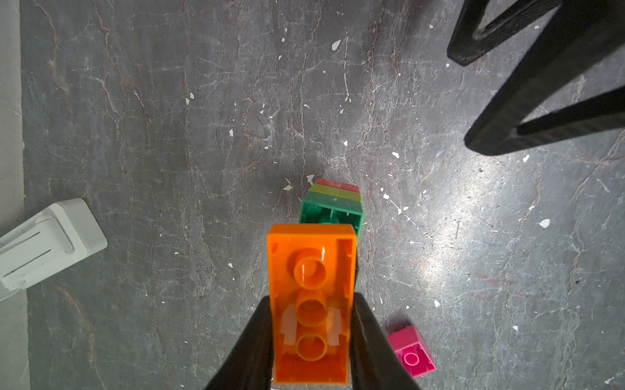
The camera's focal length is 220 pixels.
Prompt: If the robot picked up the orange lego brick at (311, 251), would it need to carry it left or right to reach the pink square brick at (407, 342)?
Response: Right

Prompt: depth relative to the camera, the orange lego brick at (311, 251) vs the pink square brick at (407, 342): farther or closer?
Response: Closer

Prompt: If the fingertips moved straight toward the green block at (324, 209) and could travel 2 centimeters, would they reach it? True or false?
Response: False

Prompt: Considering only the image's vertical axis, to reach the pink square brick at (407, 342), which way does the green block at (324, 209) need to move?
Response: Down

Prompt: Direction in the image for moving the orange lego brick at (311, 251) to the pink square brick at (407, 342)? Answer up or down.
Response: Down

